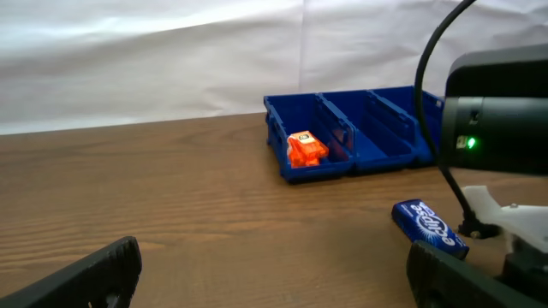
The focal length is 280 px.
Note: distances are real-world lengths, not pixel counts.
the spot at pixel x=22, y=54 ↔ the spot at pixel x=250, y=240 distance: 0.522 m
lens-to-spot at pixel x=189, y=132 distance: 0.548 m
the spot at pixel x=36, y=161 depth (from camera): 0.459 m
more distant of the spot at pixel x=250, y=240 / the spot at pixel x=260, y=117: The spot at pixel x=260, y=117
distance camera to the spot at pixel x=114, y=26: 0.486 m
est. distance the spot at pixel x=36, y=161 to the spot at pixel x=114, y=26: 0.266 m
